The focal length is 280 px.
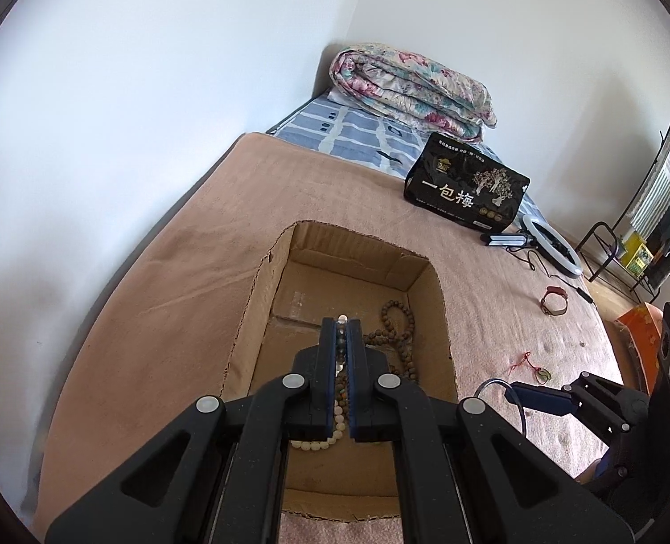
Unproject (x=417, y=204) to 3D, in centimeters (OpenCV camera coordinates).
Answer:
(16.2, -13.2, 51.6)

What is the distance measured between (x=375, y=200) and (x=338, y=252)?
21.3 centimetres

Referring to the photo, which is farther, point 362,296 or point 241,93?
point 241,93

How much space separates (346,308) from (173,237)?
227mm

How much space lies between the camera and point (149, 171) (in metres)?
0.26

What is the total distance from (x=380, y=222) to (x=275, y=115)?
0.47 m

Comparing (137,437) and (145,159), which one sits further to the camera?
(145,159)

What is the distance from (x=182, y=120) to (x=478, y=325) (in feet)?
1.60

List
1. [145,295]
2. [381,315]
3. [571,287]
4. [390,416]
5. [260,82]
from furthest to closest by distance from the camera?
1. [571,287]
2. [260,82]
3. [381,315]
4. [145,295]
5. [390,416]

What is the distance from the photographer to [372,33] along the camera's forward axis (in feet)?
3.44

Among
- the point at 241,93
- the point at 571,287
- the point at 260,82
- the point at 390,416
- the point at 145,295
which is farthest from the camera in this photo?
the point at 571,287

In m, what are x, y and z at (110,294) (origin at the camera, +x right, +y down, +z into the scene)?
(-0.261, 0.031, 0.241)

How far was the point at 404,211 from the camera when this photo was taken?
486 millimetres

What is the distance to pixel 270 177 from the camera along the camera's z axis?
439mm

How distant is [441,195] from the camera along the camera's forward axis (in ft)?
1.58

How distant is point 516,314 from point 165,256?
1.688ft

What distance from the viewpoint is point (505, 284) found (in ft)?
1.40

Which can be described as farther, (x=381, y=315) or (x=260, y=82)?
(x=260, y=82)

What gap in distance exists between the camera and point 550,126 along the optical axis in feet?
3.87

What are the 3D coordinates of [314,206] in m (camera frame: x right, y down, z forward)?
(-0.032, -0.102, 0.419)

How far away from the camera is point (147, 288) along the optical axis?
244 millimetres

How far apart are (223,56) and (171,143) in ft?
0.52

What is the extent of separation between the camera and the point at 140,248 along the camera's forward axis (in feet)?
0.96
